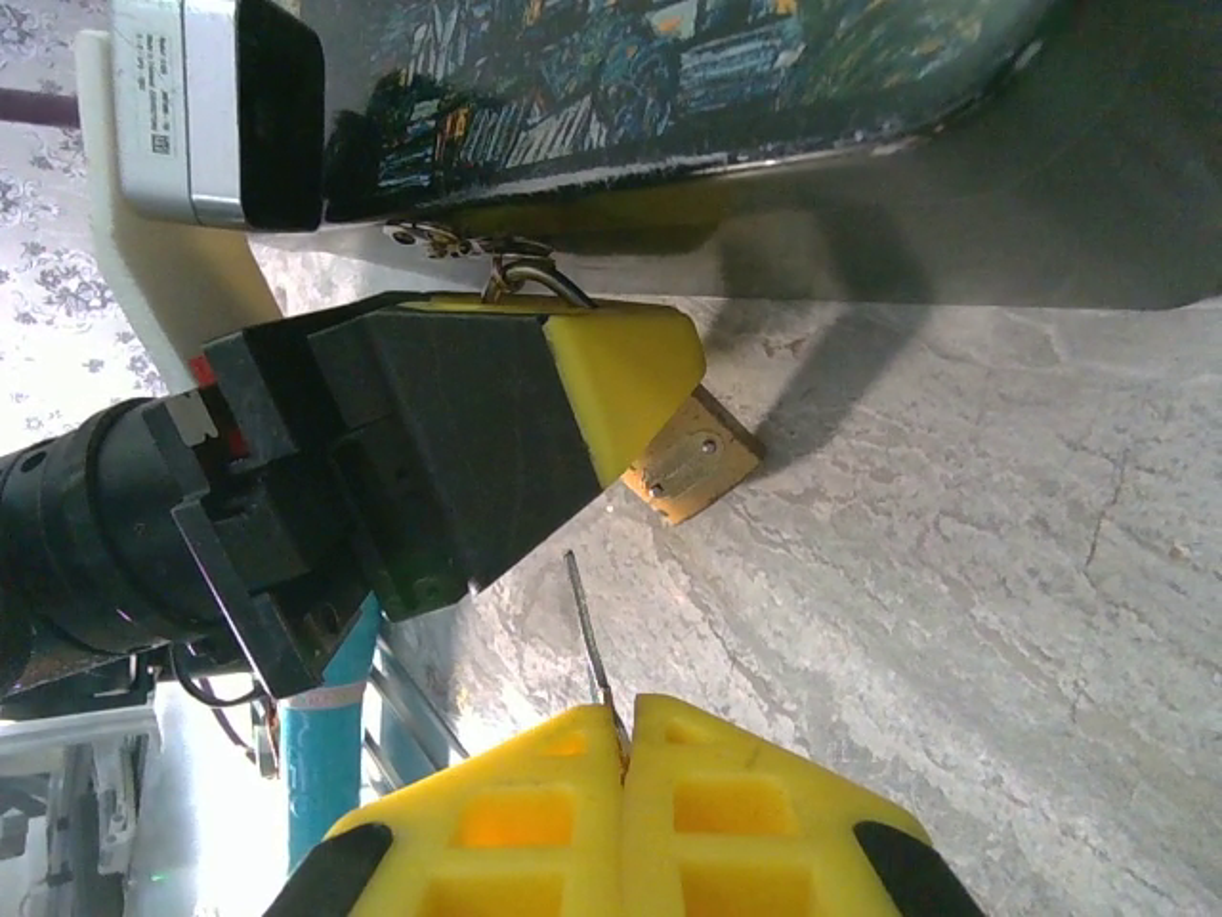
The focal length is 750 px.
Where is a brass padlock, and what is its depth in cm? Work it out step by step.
Location: (694, 455)
Edges: (650, 506), (735, 421)
Apparent size = √((735 − 650)² + (506 − 421)²) = 120 px
Actual size ≈ 3.1 cm
Depth = focal length × actual size ÷ apparent size = 750 × 3.1 ÷ 120 = 19.4 cm
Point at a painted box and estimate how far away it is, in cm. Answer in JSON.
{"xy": [629, 79], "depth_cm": 9.1}
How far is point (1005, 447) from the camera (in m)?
0.14
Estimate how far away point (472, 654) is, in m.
0.27
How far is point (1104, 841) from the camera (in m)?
0.12
